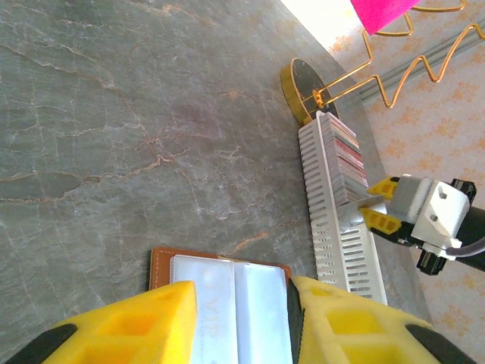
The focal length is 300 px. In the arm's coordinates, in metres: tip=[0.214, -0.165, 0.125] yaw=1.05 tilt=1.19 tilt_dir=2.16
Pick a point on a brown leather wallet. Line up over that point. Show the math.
Brown leather wallet: at (162, 254)
Going straight down, the gripper lands at: (86, 319)
Gap right in the image ≈ 0.037 m
Gap up in the image ≈ 0.043 m
Image right, in the arm's axes = (cos(yaw), sin(yaw)) = (cos(1.05), sin(1.05)) = (0.498, 0.867)
Image up, in the arm's axes = (-sin(yaw), cos(yaw)) = (-0.867, 0.498)
Move = gap right × image right + gap up × image up = 0.037 × (0.498, 0.867) + 0.043 × (-0.867, 0.498) = (-0.019, 0.053) m
New position = tip + move = (0.214, -0.165) + (-0.019, 0.053) = (0.195, -0.112) m
Length of the move = √((-0.019)² + 0.053²) = 0.056 m
Lined up already (within 0.02 m)? 0.056 ≥ 0.02, so no
